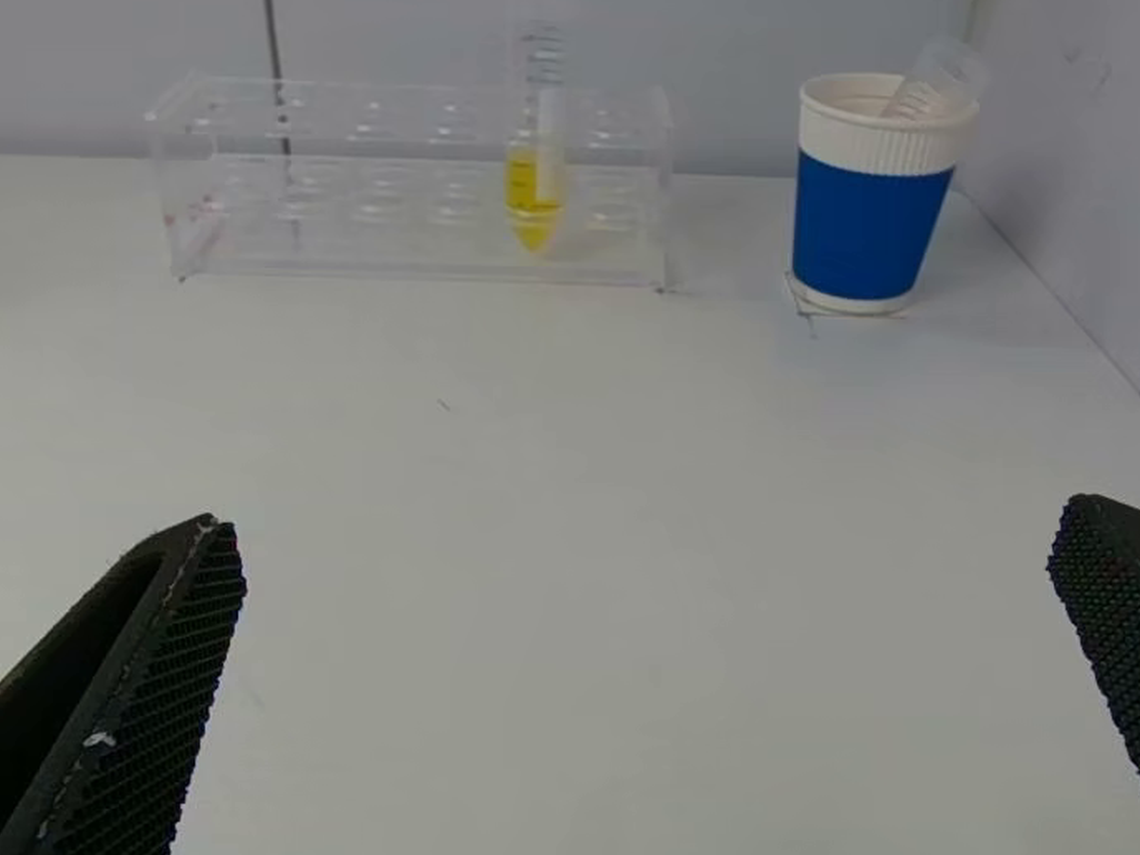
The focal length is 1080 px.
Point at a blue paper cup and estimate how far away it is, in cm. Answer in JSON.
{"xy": [876, 159], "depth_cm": 45.3}
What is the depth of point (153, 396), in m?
0.42
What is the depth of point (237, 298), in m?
0.50
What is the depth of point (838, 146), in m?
0.46
